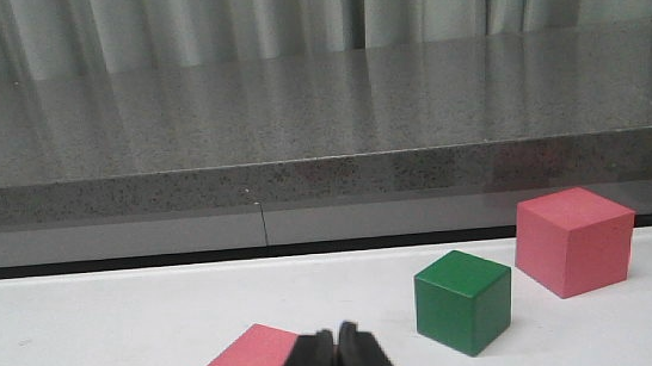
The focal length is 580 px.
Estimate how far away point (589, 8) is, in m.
1.061
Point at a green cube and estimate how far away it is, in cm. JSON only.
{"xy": [465, 289], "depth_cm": 38.9}
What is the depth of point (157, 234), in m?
0.563
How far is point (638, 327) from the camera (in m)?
0.415
